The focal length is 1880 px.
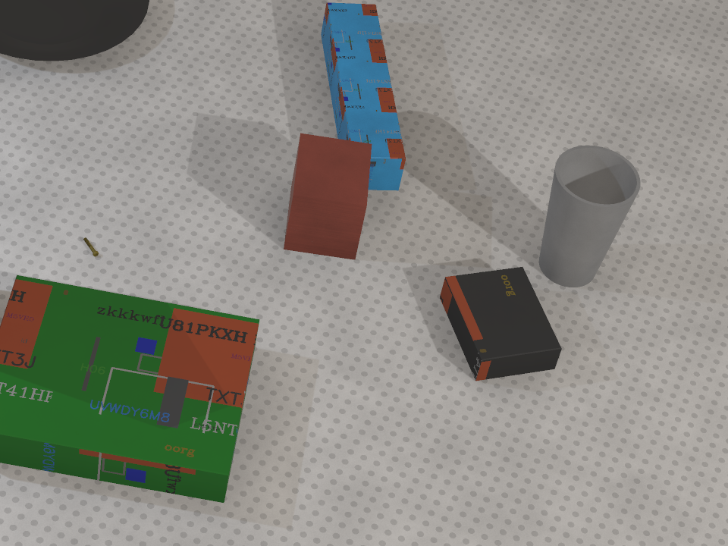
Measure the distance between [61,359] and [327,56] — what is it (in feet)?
1.480

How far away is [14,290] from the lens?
1.442 m

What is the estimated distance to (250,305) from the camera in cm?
151.6

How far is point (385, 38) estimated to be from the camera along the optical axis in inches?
69.57

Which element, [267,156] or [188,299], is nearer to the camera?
[188,299]

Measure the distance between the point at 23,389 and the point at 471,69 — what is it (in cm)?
58.2

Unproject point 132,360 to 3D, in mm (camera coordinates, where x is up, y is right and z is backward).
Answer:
(-66, -174, -1413)

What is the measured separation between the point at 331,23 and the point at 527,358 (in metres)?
0.396

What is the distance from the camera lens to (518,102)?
1733 mm

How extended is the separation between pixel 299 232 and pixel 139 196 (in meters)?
0.143

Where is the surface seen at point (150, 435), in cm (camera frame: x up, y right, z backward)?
(-11.8, -15.5, -136.9)

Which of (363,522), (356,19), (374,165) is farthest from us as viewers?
(356,19)

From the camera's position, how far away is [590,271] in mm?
1571

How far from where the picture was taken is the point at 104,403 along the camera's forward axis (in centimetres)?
138.2

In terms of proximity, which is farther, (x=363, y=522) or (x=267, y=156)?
(x=267, y=156)

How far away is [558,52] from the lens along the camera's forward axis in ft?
5.877

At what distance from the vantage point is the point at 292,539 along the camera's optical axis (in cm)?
136.9
